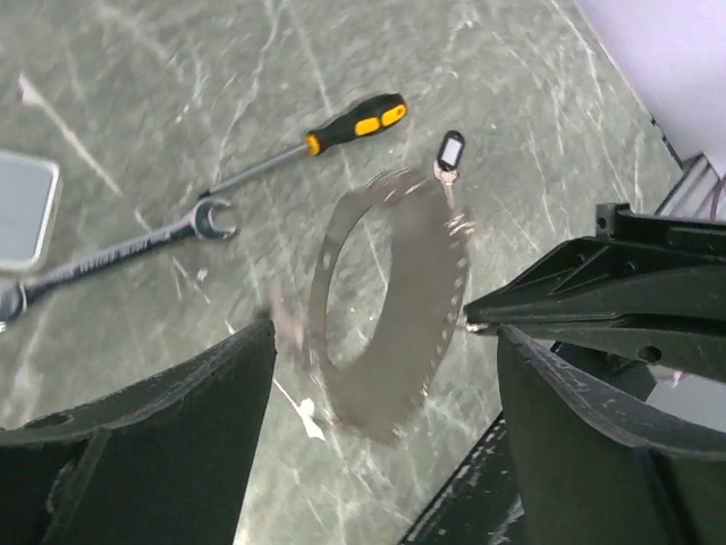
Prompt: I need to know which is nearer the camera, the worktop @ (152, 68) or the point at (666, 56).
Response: the worktop @ (152, 68)

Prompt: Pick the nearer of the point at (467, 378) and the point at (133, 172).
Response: the point at (133, 172)

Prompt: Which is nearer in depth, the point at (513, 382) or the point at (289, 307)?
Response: the point at (513, 382)

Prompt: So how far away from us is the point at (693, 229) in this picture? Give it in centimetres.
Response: 20.2 cm

